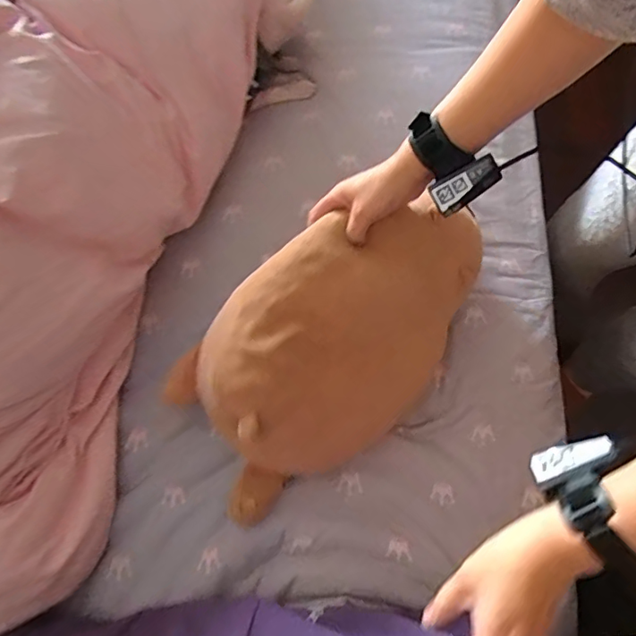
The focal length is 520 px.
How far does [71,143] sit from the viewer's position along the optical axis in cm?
59.4

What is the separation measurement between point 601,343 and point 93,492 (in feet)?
3.182

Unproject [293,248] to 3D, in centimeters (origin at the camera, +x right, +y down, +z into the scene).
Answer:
(-2.4, -7.6, 55.4)

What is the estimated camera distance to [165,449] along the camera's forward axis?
0.724 m

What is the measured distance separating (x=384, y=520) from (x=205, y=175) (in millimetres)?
523

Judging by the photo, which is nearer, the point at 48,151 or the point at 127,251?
the point at 48,151

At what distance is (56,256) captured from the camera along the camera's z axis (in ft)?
1.971

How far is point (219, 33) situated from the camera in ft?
2.184

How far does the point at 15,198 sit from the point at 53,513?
364 millimetres

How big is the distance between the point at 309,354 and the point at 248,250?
283mm

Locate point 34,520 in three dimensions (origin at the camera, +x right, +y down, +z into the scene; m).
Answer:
(-0.317, 0.226, 0.636)

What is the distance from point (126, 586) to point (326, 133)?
26.33 inches

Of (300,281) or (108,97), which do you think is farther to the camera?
(108,97)

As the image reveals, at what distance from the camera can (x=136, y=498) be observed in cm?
71.0

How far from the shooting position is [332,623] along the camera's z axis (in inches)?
24.20

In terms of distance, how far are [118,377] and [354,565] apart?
39.2 cm

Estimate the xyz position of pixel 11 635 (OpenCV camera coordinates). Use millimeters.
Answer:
(-327, 340, 618)

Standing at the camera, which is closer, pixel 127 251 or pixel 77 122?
pixel 77 122

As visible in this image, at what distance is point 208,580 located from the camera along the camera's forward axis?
0.662 metres

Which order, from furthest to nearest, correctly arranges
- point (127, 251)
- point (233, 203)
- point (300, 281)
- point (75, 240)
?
point (233, 203) > point (127, 251) > point (75, 240) > point (300, 281)

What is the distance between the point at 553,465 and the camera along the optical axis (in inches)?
16.57

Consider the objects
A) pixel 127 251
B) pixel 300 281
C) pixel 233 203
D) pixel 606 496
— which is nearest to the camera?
pixel 606 496

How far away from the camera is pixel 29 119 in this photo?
56.3 cm
